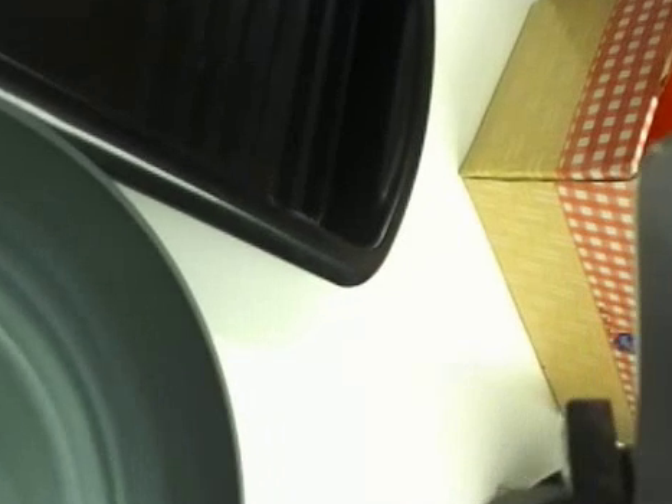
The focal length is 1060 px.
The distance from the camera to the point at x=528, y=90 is 53 centimetres.
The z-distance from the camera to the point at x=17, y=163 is 24 centimetres.
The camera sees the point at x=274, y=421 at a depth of 39 centimetres.
